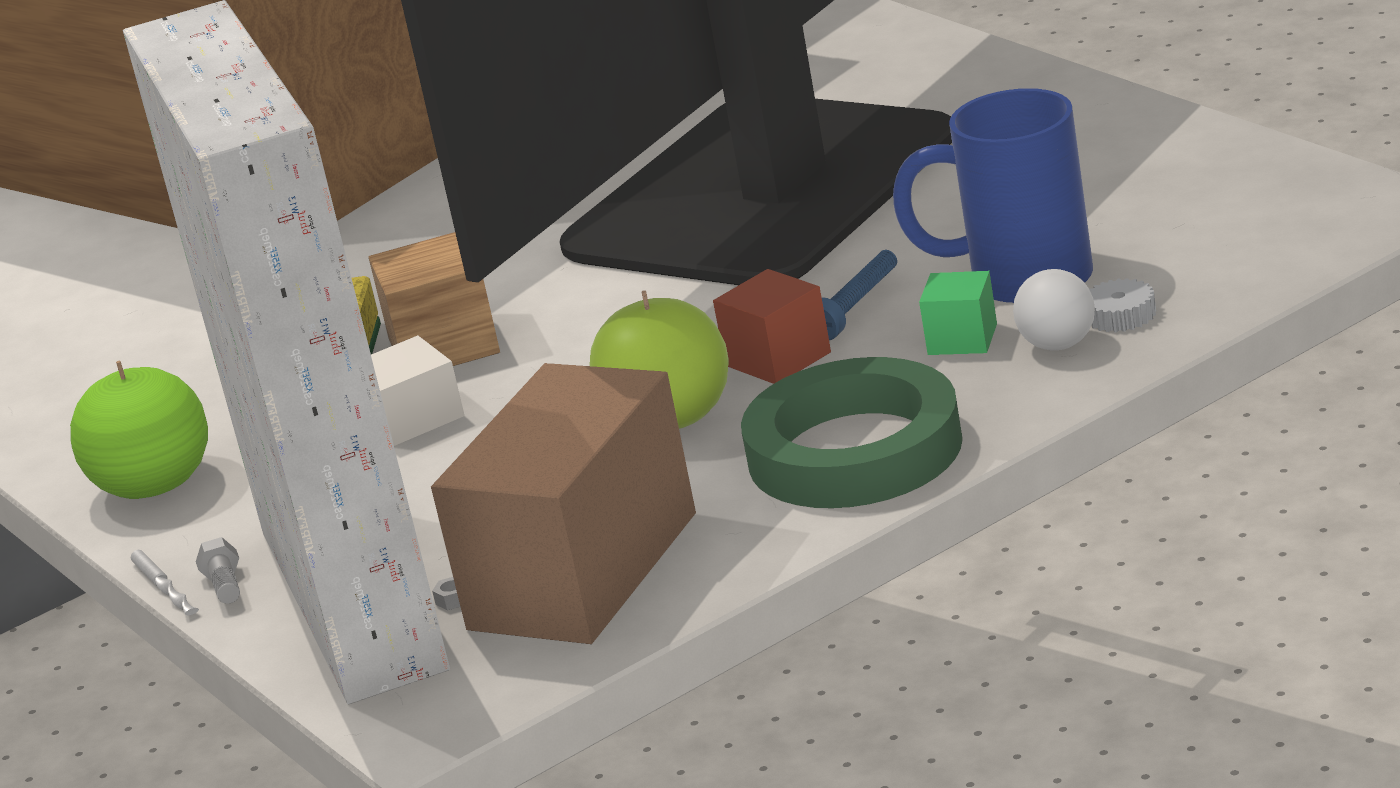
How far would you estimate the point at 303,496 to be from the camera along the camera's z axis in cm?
148.8

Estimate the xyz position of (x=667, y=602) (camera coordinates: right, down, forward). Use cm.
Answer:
(-1.6, 10.1, 157.2)

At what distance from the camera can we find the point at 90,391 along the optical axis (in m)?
1.737

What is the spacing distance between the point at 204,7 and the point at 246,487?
0.972 ft

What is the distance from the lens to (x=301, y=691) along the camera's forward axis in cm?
155.9

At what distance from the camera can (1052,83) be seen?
2.024 meters

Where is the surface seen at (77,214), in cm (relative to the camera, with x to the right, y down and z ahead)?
(-40.3, -11.6, 211.1)

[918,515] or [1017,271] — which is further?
[1017,271]

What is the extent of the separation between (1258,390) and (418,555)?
1.835 metres

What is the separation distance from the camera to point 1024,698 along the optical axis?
2.830 metres

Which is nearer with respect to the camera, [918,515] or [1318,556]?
[918,515]

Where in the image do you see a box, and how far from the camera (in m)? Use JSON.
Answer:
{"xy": [565, 502], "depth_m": 1.517}

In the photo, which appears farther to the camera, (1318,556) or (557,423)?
(1318,556)

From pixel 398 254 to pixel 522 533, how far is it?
1.154 ft

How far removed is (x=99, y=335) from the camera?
1.946 m

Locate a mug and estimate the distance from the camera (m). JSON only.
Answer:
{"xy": [1009, 189], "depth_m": 1.744}

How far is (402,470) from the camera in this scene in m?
1.734

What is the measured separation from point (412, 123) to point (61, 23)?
22.7 centimetres

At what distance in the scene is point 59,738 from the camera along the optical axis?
3046mm
